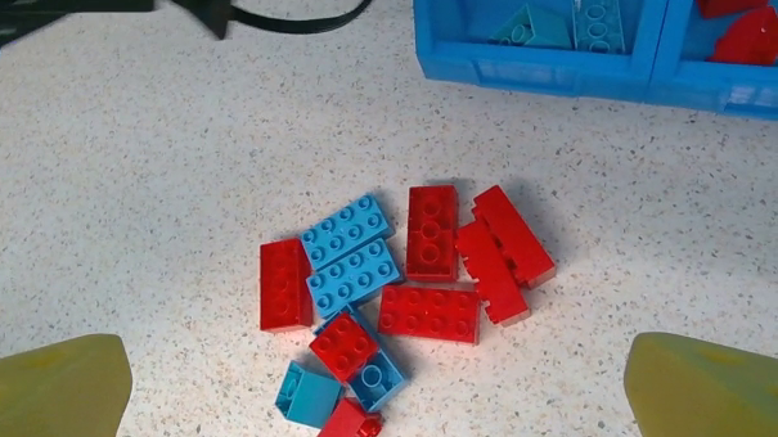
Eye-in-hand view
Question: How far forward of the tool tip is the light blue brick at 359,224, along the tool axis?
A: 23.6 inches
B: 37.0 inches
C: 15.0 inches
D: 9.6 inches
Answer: D: 9.6 inches

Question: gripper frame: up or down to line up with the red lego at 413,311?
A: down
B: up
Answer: A: down

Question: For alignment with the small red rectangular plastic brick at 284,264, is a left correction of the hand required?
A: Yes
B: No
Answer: A: Yes

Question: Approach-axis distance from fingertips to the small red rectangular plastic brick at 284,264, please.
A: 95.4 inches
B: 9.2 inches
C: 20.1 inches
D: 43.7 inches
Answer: B: 9.2 inches

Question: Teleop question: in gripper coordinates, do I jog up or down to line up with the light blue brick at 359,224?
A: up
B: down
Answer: B: down

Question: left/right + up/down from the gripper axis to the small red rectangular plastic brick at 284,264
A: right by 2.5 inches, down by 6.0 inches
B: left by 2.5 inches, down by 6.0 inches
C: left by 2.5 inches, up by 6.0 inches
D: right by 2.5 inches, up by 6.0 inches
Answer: B: left by 2.5 inches, down by 6.0 inches

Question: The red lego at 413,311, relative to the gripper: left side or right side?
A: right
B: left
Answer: A: right

